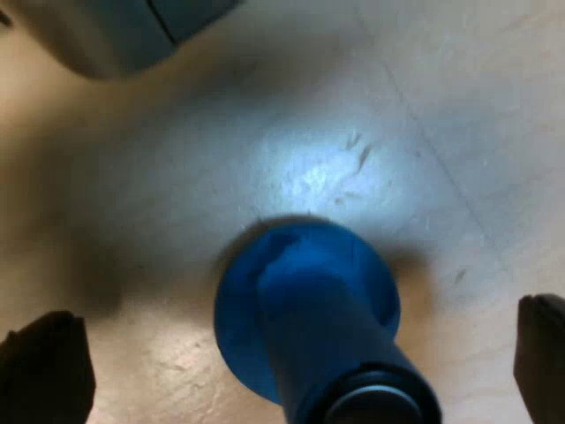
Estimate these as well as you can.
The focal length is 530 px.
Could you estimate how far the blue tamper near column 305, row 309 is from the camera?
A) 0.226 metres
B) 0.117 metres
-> B
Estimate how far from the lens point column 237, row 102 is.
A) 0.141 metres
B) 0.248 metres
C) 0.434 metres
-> A
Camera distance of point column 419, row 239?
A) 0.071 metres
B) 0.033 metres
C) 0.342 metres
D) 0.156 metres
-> D
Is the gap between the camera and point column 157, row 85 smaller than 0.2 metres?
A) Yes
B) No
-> A
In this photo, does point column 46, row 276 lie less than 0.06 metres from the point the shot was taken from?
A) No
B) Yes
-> A
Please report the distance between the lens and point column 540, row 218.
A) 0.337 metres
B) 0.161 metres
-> B
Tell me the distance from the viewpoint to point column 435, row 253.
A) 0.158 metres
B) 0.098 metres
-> A
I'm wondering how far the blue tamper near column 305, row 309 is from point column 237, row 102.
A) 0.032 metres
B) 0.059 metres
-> B
